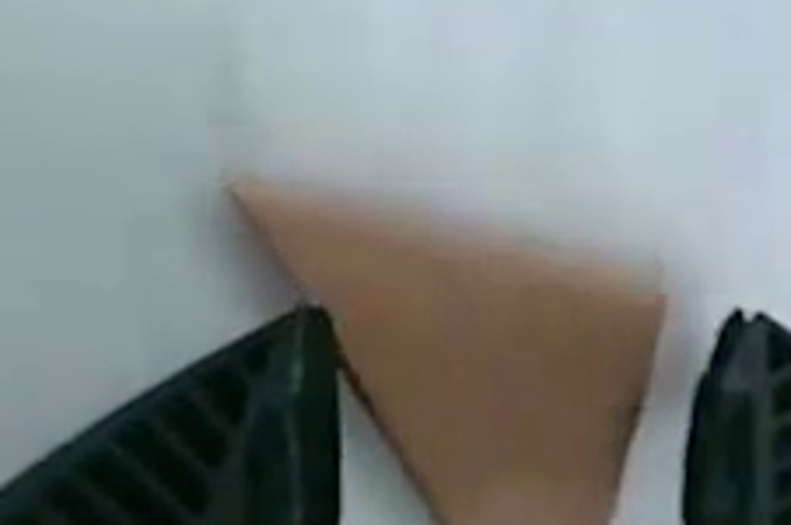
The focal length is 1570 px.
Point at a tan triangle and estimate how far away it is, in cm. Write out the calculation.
Pixel: (502, 355)
Opposite edges: (396, 443), (649, 286)
Apparent size = √((649 - 396)² + (443 - 286)²) = 298 px
Real size ≈ 2.4 cm
Distance = focal length · real size / apparent size = 1570 · 2.4 / 298 = 12.6 cm
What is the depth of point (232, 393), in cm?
11.5
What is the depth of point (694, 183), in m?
0.127
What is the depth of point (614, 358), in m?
0.124
